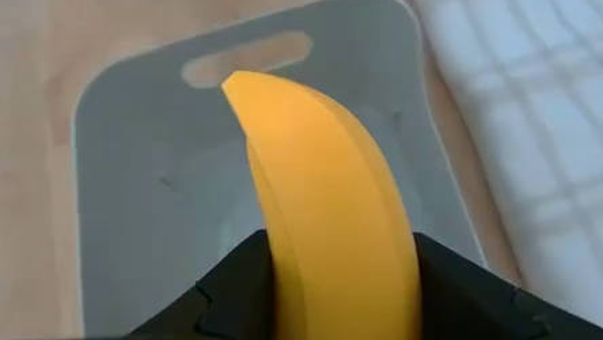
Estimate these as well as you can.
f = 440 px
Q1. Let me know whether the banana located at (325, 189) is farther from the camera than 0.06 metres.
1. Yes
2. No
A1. 1

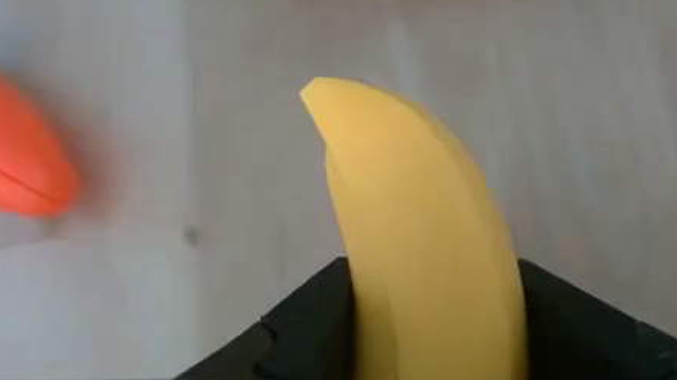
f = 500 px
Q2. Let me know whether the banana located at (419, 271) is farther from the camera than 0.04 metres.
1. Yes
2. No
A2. 1

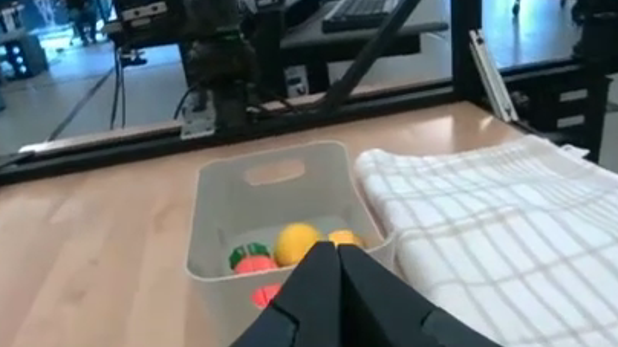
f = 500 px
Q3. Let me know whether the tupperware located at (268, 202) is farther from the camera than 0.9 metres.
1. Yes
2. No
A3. 2

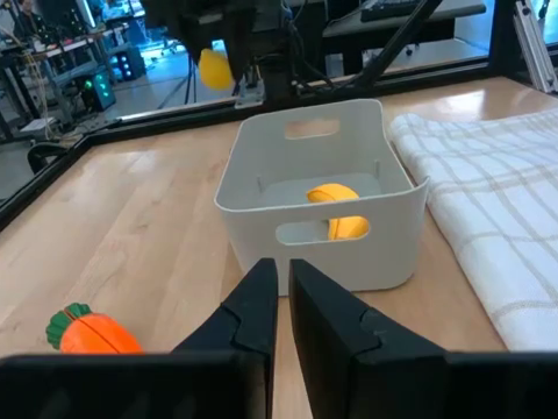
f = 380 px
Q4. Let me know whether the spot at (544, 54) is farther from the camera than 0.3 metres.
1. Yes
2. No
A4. 1

